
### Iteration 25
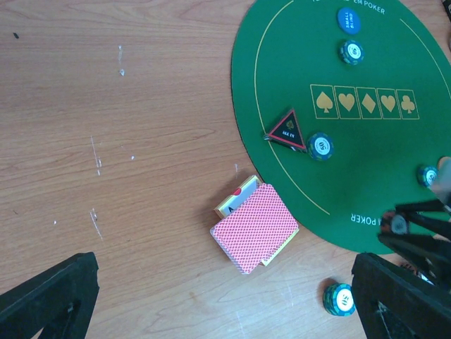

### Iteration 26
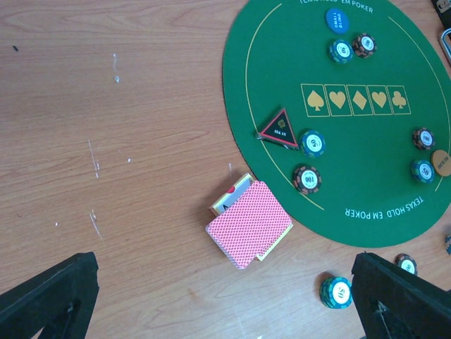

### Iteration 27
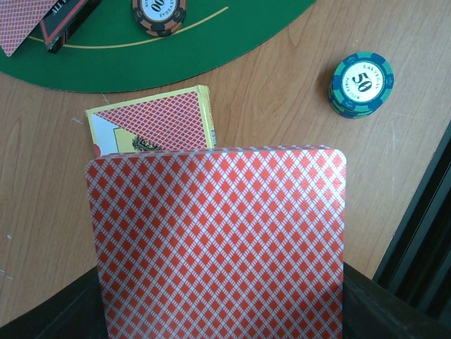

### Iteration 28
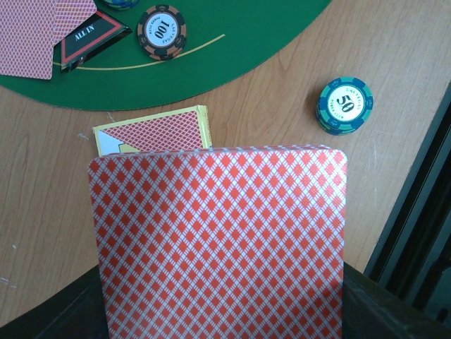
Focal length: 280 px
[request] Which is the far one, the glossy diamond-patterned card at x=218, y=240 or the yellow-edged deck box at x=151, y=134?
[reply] the yellow-edged deck box
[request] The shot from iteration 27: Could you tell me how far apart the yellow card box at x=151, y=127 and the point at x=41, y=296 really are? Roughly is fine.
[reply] approximately 0.20 meters
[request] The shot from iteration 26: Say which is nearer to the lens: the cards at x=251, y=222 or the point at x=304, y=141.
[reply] the cards at x=251, y=222
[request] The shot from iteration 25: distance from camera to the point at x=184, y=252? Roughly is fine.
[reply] approximately 0.32 meters
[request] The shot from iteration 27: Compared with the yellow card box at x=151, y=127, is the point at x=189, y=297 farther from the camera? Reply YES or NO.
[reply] NO
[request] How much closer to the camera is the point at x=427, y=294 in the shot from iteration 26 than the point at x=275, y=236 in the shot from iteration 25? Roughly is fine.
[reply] 0.26 meters
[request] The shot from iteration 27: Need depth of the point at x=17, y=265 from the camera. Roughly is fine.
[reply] approximately 0.25 meters
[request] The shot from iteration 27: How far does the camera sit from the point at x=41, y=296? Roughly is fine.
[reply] approximately 0.26 meters
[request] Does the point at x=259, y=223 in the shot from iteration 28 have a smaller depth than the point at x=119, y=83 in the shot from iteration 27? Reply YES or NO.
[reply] YES
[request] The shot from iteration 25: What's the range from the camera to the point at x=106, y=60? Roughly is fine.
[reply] approximately 0.33 meters
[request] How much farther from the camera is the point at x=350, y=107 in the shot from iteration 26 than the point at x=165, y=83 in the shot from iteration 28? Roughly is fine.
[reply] 0.22 meters
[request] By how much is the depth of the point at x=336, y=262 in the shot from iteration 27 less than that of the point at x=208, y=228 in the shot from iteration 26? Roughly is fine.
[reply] 0.25 meters
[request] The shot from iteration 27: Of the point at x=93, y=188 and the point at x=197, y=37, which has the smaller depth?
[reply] the point at x=93, y=188
